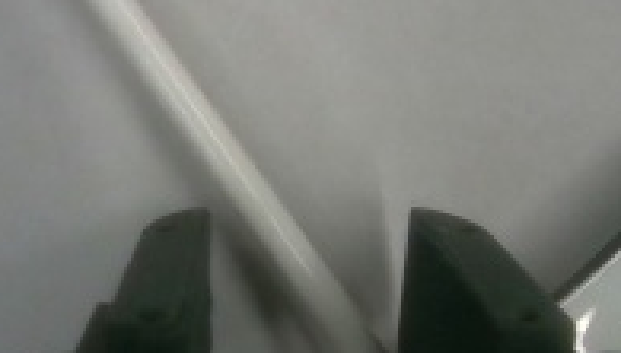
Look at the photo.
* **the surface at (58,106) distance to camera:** 10.4 centimetres
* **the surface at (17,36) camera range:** 10.2 centimetres
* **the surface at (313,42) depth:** 11.3 centimetres
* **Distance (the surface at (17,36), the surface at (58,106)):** 1.2 centimetres
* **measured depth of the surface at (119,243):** 10.7 centimetres
